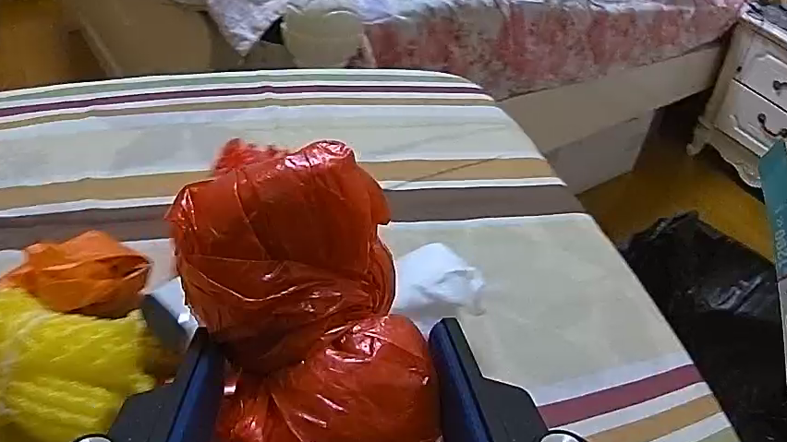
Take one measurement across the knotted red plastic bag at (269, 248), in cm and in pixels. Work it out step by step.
Actual size: about 4.4 cm
Edges: (186, 296), (379, 187)
Size in the image = sqrt((379 - 186)^2 + (296 - 187)^2) = 222 px
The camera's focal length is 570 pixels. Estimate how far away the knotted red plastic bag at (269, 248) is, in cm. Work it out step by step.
Depth = focal length * actual size / size in the image = 570 * 4.4 / 222 = 11.3 cm
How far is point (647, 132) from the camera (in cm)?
149.3
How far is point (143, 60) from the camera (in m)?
1.278
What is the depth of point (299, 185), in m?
0.106
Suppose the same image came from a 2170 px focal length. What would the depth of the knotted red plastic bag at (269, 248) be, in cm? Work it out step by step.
Depth = focal length * actual size / size in the image = 2170 * 4.4 / 222 = 43.0 cm
